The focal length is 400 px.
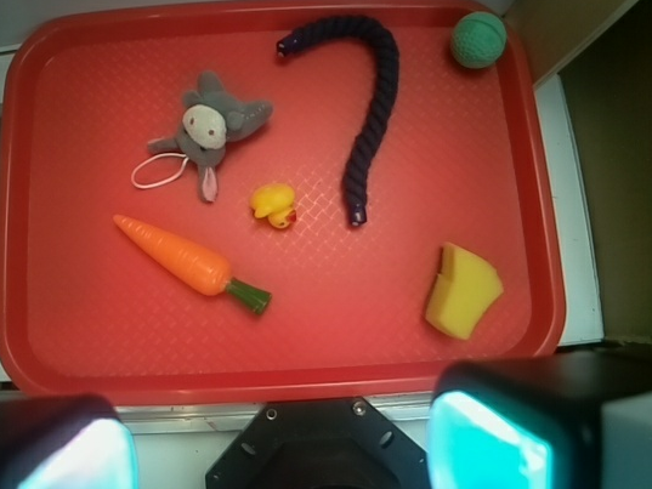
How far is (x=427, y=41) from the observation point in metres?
0.315

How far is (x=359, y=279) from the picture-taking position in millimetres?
285

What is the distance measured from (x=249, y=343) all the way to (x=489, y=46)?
0.267 metres

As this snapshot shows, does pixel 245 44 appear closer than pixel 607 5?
No

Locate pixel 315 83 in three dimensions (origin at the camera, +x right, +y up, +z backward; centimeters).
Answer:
(-0.8, 12.1, -30.2)

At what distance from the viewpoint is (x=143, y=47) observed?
293mm

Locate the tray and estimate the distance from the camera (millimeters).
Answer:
(281, 353), 273 millimeters

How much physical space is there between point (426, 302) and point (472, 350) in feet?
0.151

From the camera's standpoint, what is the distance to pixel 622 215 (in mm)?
281

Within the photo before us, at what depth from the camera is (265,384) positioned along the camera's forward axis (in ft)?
0.849

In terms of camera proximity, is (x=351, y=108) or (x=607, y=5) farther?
(x=351, y=108)

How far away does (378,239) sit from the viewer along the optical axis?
0.952ft

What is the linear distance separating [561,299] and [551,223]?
5.3 centimetres

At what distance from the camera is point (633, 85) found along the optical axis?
0.257m

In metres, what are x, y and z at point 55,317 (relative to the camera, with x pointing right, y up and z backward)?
(-0.192, -0.051, -0.261)

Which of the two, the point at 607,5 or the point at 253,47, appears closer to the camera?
the point at 607,5

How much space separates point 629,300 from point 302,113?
0.264 meters

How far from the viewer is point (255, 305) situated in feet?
0.834
